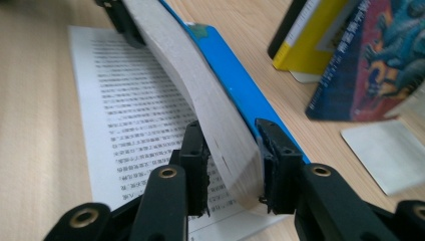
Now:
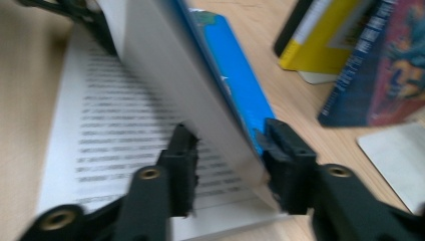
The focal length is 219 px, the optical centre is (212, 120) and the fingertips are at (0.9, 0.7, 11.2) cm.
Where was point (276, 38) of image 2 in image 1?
[270, 42]
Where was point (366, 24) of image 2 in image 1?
[346, 29]
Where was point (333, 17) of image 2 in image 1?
[319, 23]
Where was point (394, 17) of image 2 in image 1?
[368, 23]
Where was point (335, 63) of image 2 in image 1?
[322, 65]
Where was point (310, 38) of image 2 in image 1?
[299, 41]
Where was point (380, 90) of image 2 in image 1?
[360, 88]
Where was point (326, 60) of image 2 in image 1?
[314, 62]
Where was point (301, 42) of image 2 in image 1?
[291, 45]
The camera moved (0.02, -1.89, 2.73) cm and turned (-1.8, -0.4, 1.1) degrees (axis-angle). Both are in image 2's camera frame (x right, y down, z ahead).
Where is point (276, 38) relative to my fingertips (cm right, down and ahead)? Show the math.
In image 1: (270, 42)
Lens distortion: small
Without the rotation = (270, 42) rotated by (1.8, 0.4, -1.1) degrees = (271, 33)
Disparity in x = 271 - 276 = -5 px, too small to triangulate
Estimated depth ≈ 30.5 cm
Right of the camera = (x - centre x) * depth / focal length = (276 - 212) * 30.5 / 219 = 8.9 cm
Down from the camera = (y - centre y) * depth / focal length = (38 - 120) * 30.5 / 219 = -11.4 cm
From the fingertips = (right, down, depth) - fingertips = (8.9, -11.4, 30.5) - (0.9, 0.7, 11.2) = (8.0, -12.1, 19.3) cm
Would closing now pinch that exact spot? no
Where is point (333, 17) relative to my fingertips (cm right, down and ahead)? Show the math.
In image 1: (319, 23)
Lens distortion: small
Without the rotation = (319, 23) rotated by (1.8, 0.4, -1.1) degrees = (321, 12)
Disparity in x = 321 - 333 = -12 px
Pixels from centre = 321 - 212 = 109 px
Depth = (focal length * move right - pixels from centre * move ahead) / disparity = (219 * 0.02 - 109 * 2.73) / (-12) = (4.38 - 297.57) / (-12) = -293.19 / (-12) = 24.4 cm
Right of the camera ≈ 13.6 cm
Down from the camera ≈ -11.6 cm
From the fingertips = (right, down, depth) - fingertips = (13.6, -11.6, 24.4) - (0.9, 0.7, 11.2) = (12.7, -12.3, 13.2) cm
Would closing now pinch that exact spot? no
